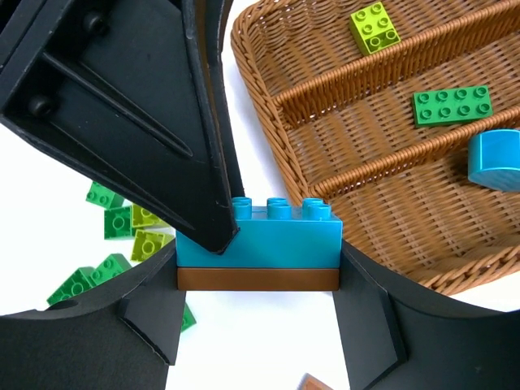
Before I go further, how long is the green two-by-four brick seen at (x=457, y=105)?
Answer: About 6.5 cm.
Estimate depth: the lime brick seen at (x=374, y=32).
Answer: About 30.6 cm.
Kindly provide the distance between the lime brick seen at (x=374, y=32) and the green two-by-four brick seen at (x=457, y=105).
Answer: About 10.4 cm.
